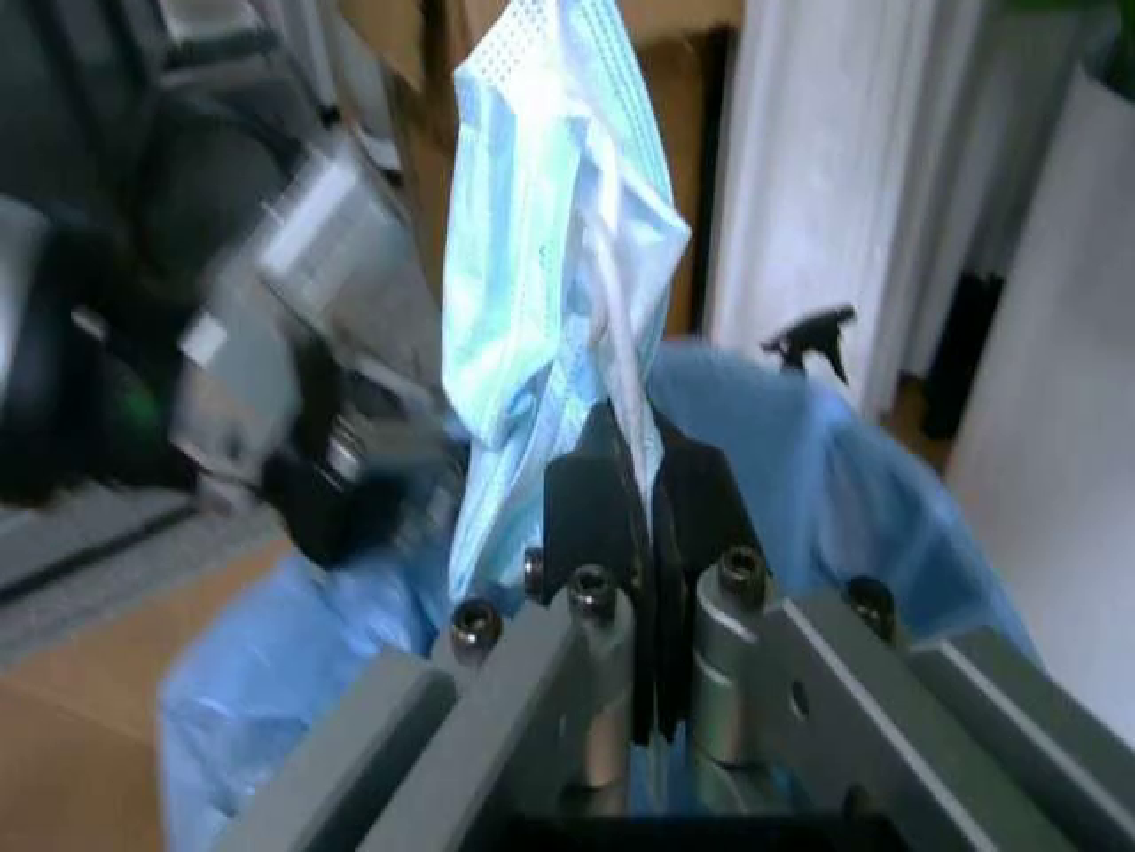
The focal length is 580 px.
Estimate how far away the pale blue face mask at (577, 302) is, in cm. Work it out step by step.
Real size ≈ 5.0 cm
Opposite edges: (444, 296), (665, 306)
Apparent size = √((665 - 444)² + (306 - 296)²) = 221 px
Depth = focal length × real size / apparent size = 580 × 5.0 / 221 = 13.1 cm
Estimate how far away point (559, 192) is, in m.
0.121
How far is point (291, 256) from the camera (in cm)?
16.5
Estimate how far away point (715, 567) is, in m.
0.094
